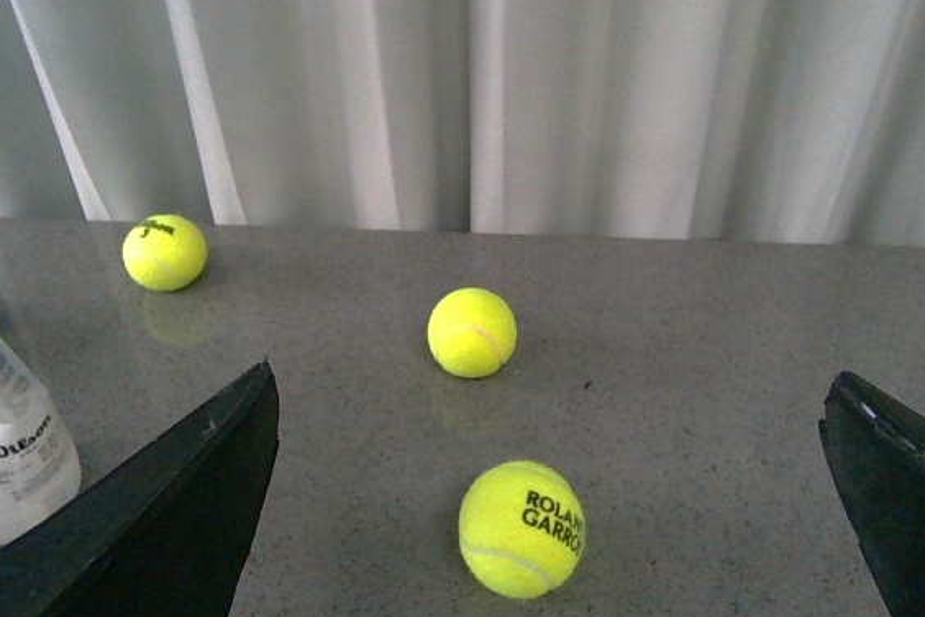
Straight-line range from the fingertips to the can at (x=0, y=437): 36.8cm.
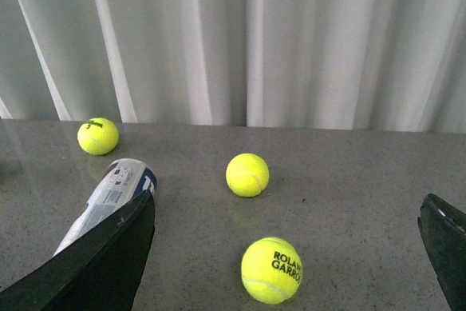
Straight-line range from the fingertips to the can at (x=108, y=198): 36.2cm.
